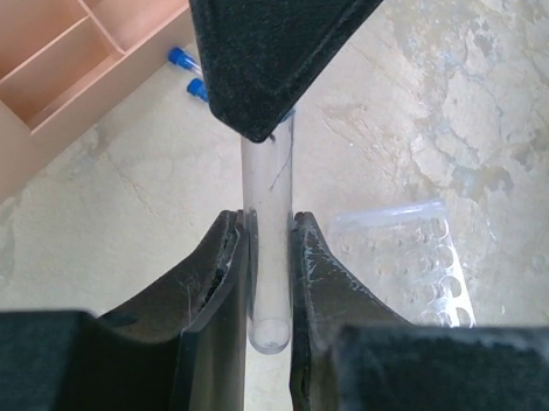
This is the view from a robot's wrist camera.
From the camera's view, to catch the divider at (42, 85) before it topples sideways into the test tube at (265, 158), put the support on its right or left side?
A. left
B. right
B
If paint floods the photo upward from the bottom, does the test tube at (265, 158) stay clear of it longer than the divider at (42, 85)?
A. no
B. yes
A
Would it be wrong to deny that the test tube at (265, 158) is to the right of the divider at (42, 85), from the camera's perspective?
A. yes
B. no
A
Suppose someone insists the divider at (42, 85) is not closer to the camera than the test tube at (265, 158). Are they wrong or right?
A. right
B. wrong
A
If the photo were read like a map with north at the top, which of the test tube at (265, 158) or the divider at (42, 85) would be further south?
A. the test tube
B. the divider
A
